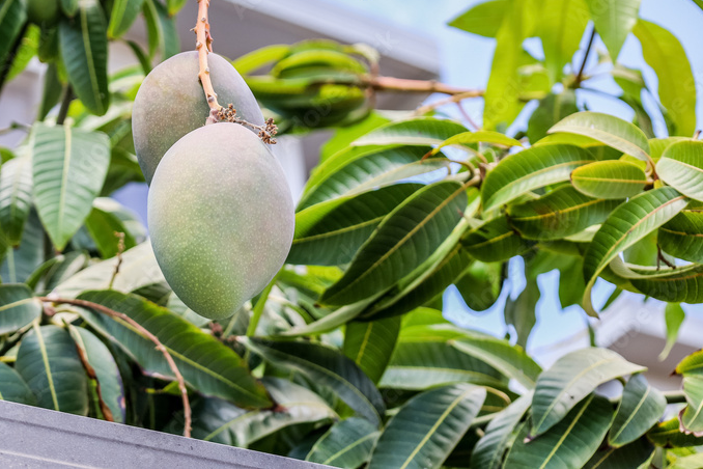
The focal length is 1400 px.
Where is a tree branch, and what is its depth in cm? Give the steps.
Location: (147, 336)
Opposite edges: (49, 295), (191, 405)
Apparent span = sqrt((191 - 49)^2 + (405 - 295)^2) = 180 px
Real span: about 14.4 cm
Depth = focal length * real span / apparent span = 1400 * 14.4 / 180 = 112.0 cm
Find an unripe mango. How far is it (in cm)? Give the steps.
Location: (219, 218)
Opposite edges: (217, 318), (221, 122)
Apparent span = sqrt((221 - 217)^2 + (318 - 122)^2) = 196 px
Real span: about 10.4 cm
Depth = focal length * real span / apparent span = 1400 * 10.4 / 196 = 74.3 cm
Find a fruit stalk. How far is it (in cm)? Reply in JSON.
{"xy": [204, 15], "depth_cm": 81.3}
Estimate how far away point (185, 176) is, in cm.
75.0
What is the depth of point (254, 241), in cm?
74.9
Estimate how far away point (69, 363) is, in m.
1.102
